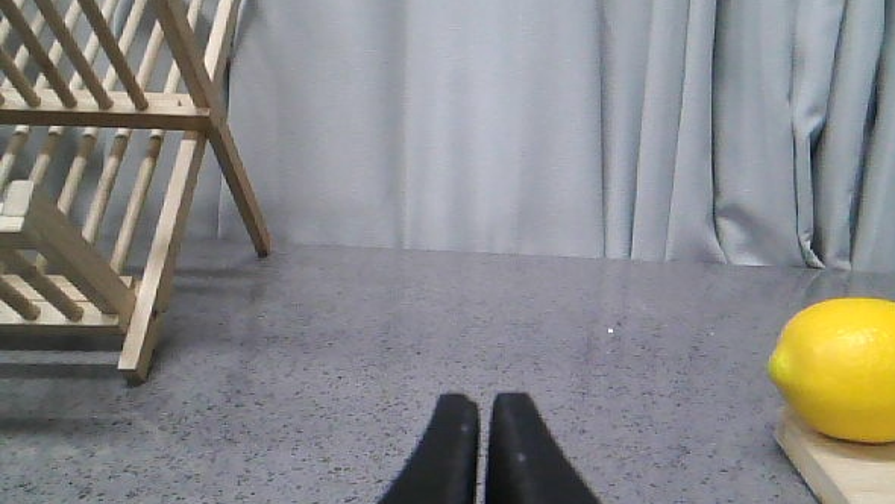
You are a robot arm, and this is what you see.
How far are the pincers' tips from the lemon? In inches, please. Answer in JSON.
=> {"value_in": 10.2}
